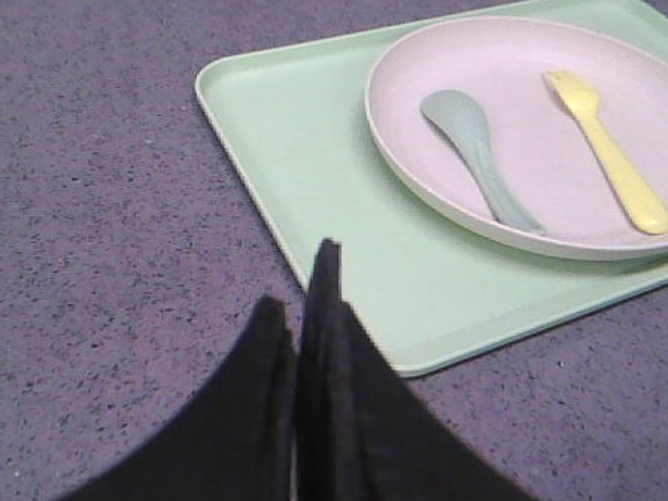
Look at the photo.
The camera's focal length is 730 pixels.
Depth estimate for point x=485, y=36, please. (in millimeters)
Point x=485, y=36 sits about 511 millimeters away.
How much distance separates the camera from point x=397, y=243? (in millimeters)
Around 395 millimeters.
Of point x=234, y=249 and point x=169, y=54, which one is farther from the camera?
It would be point x=169, y=54.
